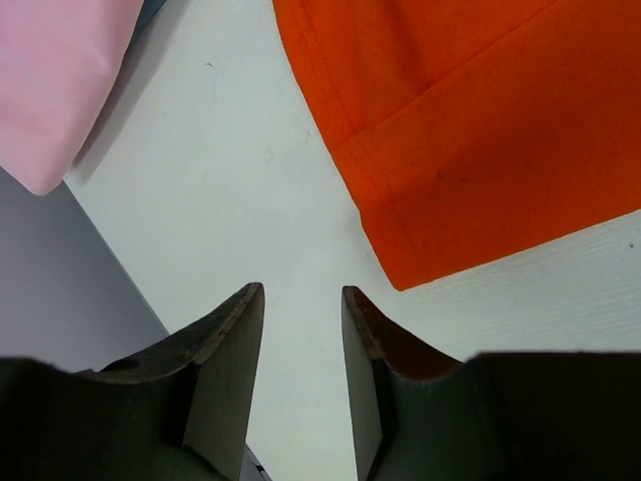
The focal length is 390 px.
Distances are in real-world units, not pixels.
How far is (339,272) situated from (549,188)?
131 millimetres

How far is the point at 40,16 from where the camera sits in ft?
0.702

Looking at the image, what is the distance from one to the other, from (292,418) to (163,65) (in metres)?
0.295

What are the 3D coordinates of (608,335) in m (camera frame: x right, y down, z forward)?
(0.156, 0.047, 0.207)

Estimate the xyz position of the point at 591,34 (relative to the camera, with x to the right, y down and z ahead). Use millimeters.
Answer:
(113, -87, 159)

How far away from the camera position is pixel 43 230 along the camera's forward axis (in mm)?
373

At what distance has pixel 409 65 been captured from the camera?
18.7 cm

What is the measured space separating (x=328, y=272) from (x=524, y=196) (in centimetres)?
12.8

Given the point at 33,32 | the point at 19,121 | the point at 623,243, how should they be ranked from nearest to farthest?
1. the point at 623,243
2. the point at 33,32
3. the point at 19,121

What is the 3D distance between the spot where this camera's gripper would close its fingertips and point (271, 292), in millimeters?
148

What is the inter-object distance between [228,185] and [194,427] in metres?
0.223

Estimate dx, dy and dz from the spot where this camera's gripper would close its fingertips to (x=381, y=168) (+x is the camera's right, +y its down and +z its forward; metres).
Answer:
(0.040, -0.059, 0.062)

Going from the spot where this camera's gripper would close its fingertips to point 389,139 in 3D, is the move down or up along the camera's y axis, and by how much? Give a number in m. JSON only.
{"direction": "up", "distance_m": 0.072}

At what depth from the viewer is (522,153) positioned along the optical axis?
0.604ft

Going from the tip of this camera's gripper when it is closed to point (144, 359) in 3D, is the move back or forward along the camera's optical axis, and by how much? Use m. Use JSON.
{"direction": "back", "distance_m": 0.073}

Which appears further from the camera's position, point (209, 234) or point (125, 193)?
point (125, 193)

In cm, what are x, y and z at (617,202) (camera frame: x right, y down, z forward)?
(13.7, -2.0, 17.6)

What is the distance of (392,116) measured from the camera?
0.647 ft

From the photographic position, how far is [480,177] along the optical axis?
19.4 centimetres

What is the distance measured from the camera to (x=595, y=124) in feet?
0.557

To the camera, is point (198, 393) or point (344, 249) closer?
point (198, 393)

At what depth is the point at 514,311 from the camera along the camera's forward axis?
0.732ft

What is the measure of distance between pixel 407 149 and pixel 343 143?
3.8cm

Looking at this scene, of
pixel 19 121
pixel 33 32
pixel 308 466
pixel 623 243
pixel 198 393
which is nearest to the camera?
pixel 198 393

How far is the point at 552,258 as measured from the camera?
203mm

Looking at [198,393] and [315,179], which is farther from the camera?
[315,179]

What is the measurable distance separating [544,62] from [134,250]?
1.055 ft
